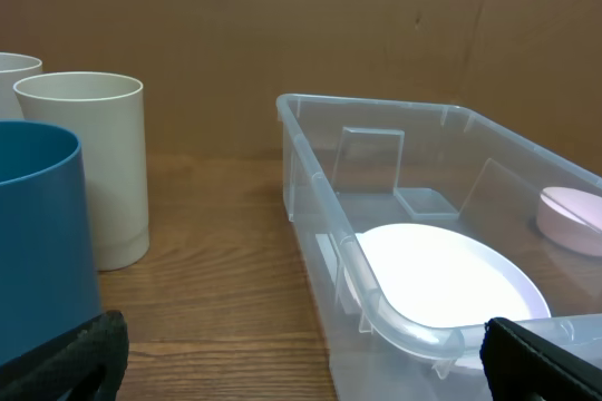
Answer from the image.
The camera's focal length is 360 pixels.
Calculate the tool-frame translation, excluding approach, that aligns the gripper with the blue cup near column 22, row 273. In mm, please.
The gripper should go 150 millimetres to the left and 45 millimetres down.

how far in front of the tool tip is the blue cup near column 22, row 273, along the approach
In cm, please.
Estimated 8 centimetres.

